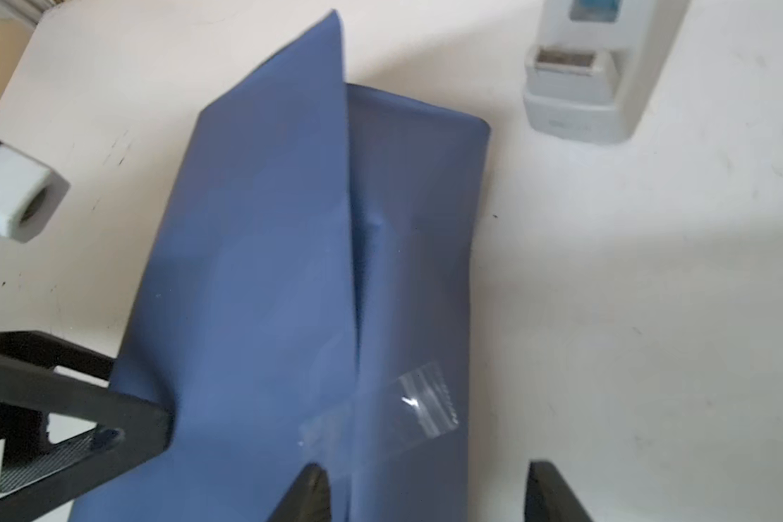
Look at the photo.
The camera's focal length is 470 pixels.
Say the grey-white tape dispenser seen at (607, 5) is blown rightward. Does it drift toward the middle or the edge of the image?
the edge
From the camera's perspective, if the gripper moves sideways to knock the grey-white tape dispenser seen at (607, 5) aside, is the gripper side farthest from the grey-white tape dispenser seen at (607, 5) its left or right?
left
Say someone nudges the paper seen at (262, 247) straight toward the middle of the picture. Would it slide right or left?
right
